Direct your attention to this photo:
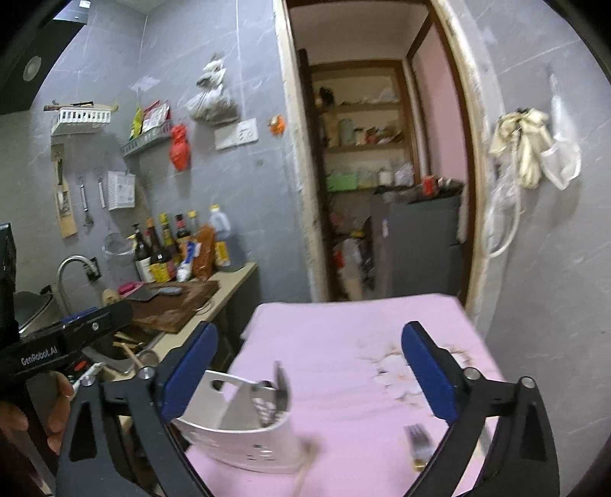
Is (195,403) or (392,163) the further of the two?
(392,163)

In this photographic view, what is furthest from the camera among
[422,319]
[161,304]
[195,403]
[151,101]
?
[151,101]

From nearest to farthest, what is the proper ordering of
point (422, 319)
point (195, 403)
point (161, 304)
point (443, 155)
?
point (195, 403) → point (422, 319) → point (161, 304) → point (443, 155)

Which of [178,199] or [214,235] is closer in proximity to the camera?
[214,235]

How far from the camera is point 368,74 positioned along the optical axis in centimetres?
162.8

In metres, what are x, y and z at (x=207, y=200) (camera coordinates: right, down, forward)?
(-0.396, -0.230, 0.864)

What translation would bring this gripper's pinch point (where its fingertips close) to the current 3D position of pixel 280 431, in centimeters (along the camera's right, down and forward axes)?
(-2.5, 12.2, 4.2)

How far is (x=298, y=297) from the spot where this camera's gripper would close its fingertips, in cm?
84.4

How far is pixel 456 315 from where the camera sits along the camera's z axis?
43.0 centimetres

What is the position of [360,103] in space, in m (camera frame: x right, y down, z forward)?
(0.469, -1.350, 1.700)

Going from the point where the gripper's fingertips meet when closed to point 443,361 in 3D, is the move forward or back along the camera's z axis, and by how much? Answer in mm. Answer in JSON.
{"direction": "back", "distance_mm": 57}

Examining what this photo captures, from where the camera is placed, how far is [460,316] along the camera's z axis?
0.423 meters

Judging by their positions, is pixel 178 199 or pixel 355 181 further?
pixel 355 181

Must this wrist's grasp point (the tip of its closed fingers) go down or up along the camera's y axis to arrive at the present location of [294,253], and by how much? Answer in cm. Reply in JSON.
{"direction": "up", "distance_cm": 5.4}

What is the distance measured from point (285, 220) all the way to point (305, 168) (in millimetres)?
205

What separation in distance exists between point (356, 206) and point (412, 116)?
0.977 metres

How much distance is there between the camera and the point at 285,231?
34.34 inches

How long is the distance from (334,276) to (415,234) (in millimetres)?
758

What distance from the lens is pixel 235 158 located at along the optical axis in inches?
31.16

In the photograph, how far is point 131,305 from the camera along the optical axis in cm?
60.4

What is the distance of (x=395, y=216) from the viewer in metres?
1.137

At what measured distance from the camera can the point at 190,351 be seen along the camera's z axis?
0.268 ft

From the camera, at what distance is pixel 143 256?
0.768 metres

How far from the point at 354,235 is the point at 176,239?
4.895 ft

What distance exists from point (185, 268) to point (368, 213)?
5.240 ft

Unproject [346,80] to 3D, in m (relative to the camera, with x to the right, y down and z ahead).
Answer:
(0.369, -1.645, 1.700)

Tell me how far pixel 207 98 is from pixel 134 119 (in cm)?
40.2
